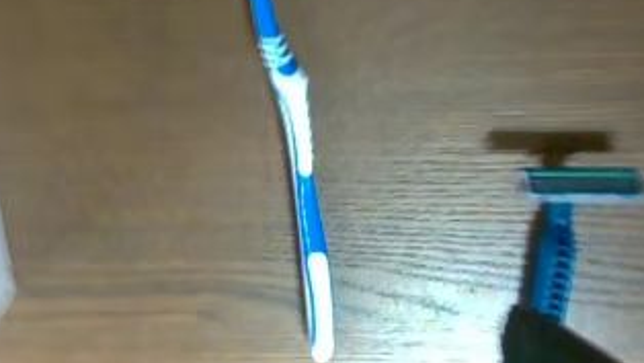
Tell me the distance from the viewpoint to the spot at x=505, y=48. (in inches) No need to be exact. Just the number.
10

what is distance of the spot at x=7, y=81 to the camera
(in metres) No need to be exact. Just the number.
0.23

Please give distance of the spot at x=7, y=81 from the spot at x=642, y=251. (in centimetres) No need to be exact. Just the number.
25

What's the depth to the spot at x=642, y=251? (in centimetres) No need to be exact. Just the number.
29

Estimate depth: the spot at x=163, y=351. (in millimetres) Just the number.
276

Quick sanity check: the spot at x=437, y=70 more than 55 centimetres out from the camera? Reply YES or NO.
NO

